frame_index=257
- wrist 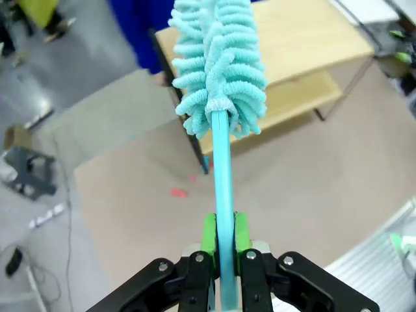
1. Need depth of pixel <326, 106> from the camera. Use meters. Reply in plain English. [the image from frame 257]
From the lens, pixel <326, 106> is about 0.699 metres away.
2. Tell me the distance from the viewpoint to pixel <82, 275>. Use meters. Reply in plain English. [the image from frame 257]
The estimated depth of pixel <82, 275> from the camera is 1.384 metres.
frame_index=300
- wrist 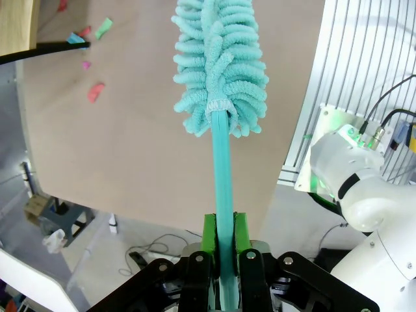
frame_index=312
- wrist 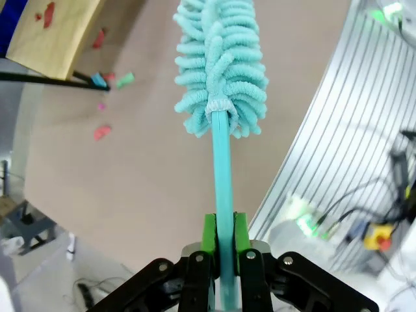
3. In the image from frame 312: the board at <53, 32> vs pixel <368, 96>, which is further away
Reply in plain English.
Of the board at <53, 32> and pixel <368, 96>, the one farther from the camera is pixel <368, 96>.
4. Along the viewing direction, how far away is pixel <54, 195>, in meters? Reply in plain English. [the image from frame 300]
The distance from the camera to pixel <54, 195> is 0.547 metres.
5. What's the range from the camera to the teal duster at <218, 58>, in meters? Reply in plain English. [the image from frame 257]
The teal duster at <218, 58> sits 0.128 metres from the camera.
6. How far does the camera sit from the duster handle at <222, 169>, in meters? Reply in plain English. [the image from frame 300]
Looking through the camera, the duster handle at <222, 169> is about 0.129 metres away.
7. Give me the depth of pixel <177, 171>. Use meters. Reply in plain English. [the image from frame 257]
Pixel <177, 171> lies at roughly 0.667 metres from the camera.
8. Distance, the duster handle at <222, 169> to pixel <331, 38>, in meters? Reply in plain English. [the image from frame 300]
In the real scene, the duster handle at <222, 169> and pixel <331, 38> are separated by 0.501 metres, point to point.
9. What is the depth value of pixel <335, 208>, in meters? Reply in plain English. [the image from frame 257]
Judging by eye, pixel <335, 208> is 0.605 metres from the camera.
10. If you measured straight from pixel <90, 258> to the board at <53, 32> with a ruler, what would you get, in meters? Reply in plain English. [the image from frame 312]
Going straight from pixel <90, 258> to the board at <53, 32> covers 1.784 metres.
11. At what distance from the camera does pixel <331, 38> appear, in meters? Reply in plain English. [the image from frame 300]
The camera sees pixel <331, 38> at a depth of 0.441 metres.
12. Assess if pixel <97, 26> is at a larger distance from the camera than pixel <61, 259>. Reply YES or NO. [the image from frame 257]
YES
